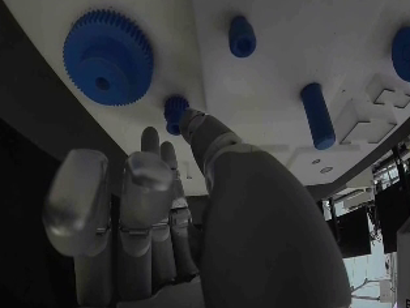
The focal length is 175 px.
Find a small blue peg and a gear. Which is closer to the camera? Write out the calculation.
Small blue peg: at (173, 107), depth ≈ 13.2 cm
Gear: at (105, 52), depth ≈ 7.8 cm
Compare the depths: 7.8 < 13.2
Closer to the camera: gear
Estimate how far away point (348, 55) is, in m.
0.081
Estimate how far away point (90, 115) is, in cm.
15.1
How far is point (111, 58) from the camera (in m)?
0.081
